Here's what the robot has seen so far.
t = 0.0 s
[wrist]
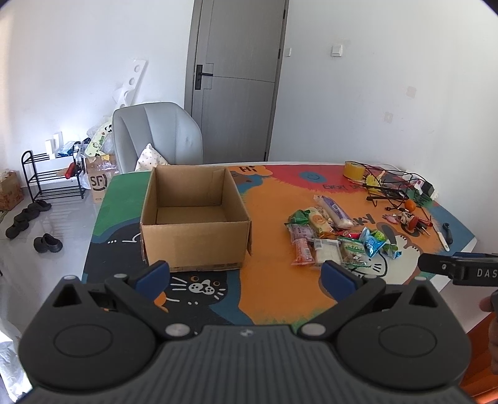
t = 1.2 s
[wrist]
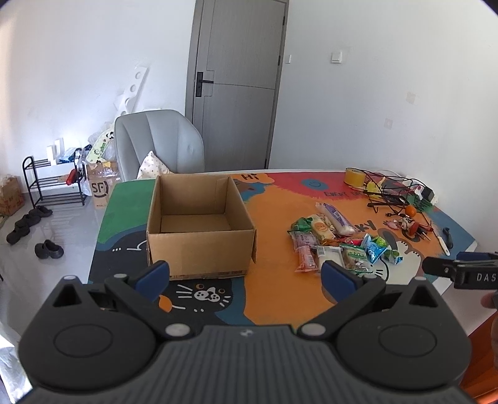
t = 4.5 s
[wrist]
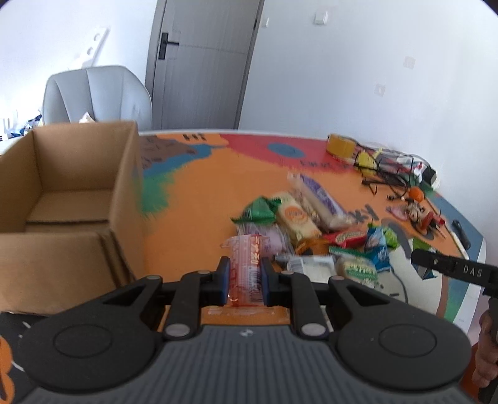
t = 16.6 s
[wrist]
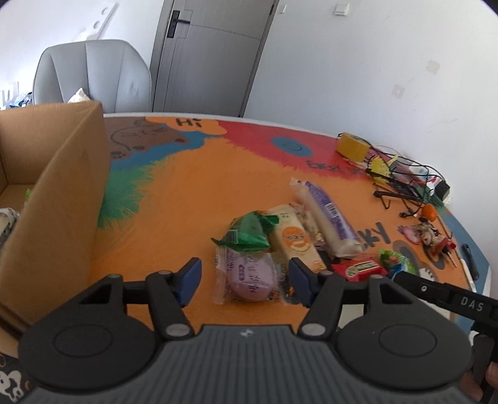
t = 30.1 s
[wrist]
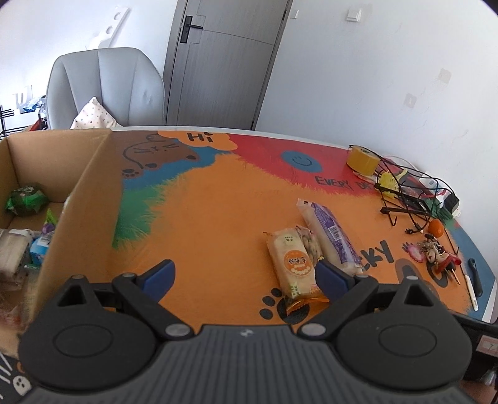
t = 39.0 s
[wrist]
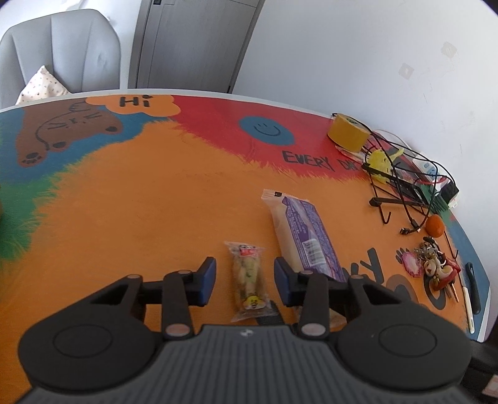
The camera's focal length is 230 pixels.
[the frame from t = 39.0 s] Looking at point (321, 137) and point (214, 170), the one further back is point (321, 137).
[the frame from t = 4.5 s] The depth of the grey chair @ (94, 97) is 0.68 m.
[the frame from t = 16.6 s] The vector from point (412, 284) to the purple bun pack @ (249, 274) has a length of 0.15 m.
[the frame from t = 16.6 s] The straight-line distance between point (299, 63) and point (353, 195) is 1.25 m.
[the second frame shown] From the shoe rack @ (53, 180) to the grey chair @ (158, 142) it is 1.59 m.
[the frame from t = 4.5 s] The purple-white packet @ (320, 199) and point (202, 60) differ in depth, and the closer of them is the purple-white packet @ (320, 199).
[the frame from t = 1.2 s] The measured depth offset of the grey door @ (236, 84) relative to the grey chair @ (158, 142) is 0.89 m.
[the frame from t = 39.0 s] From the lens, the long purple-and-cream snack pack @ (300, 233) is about 0.17 m away.
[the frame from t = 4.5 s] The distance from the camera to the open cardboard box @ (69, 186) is 0.25 m.
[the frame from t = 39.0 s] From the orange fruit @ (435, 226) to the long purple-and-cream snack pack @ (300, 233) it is 0.33 m.
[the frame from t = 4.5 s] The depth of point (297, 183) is 0.37 m.
